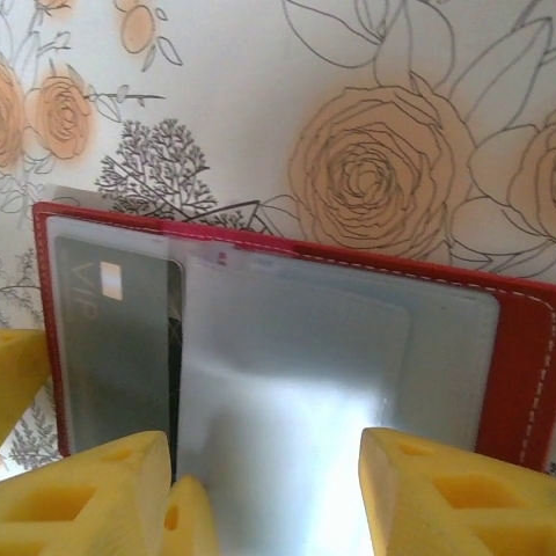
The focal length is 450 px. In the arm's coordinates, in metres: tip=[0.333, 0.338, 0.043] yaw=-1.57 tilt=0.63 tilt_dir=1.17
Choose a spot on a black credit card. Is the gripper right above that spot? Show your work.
Black credit card: pixel (118, 324)
Where the gripper would land: (306, 413)
Offset right in the picture: about -0.065 m
Offset up in the picture: about 0.012 m
Picture right, in the arm's axes = (cos(yaw), sin(yaw)) = (cos(-1.57), sin(-1.57)) = (0.001, -1.000)
Picture up, in the arm's axes = (-sin(yaw), cos(yaw)) = (1.000, 0.001)
Move = offset right * picture right + offset up * picture up = -0.065 * (0.001, -1.000) + 0.012 * (1.000, 0.001) = (0.012, 0.065) m
New position = tip + move = (0.333, 0.338) + (0.012, 0.065) = (0.345, 0.403) m
Distance to move = sqrt(0.012^2 + 0.065^2) = 0.066 m
Lined up (within 0.02 m)? 0.066 >= 0.02, so no
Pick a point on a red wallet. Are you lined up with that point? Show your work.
Red wallet: pixel (522, 335)
Where the gripper would land: (306, 413)
Offset right in the picture: about 0.042 m
Offset up in the picture: about 0.026 m
Picture right, in the arm's axes = (cos(yaw), sin(yaw)) = (cos(-1.57), sin(-1.57)) = (0.001, -1.000)
Picture up, in the arm's axes = (-sin(yaw), cos(yaw)) = (1.000, 0.001)
Move = offset right * picture right + offset up * picture up = 0.042 * (0.001, -1.000) + 0.026 * (1.000, 0.001) = (0.026, -0.042) m
New position = tip + move = (0.333, 0.338) + (0.026, -0.042) = (0.359, 0.296) m
Distance to move = sqrt(0.026^2 + (-0.042)^2) = 0.049 m
Lined up (within 0.02 m)? 0.049 >= 0.02, so no
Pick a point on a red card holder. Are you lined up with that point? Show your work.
Red card holder: pixel (540, 317)
Where the gripper would land: (306, 413)
Offset right in the picture: about 0.045 m
Offset up in the picture: about 0.029 m
Picture right, in the arm's axes = (cos(yaw), sin(yaw)) = (cos(-1.57), sin(-1.57)) = (0.001, -1.000)
Picture up, in the arm's axes = (-sin(yaw), cos(yaw)) = (1.000, 0.001)
Move = offset right * picture right + offset up * picture up = 0.045 * (0.001, -1.000) + 0.029 * (1.000, 0.001) = (0.029, -0.045) m
New position = tip + move = (0.333, 0.338) + (0.029, -0.045) = (0.362, 0.293) m
Distance to move = sqrt(0.029^2 + (-0.045)^2) = 0.054 m
Lined up (within 0.02 m)? 0.054 >= 0.02, so no
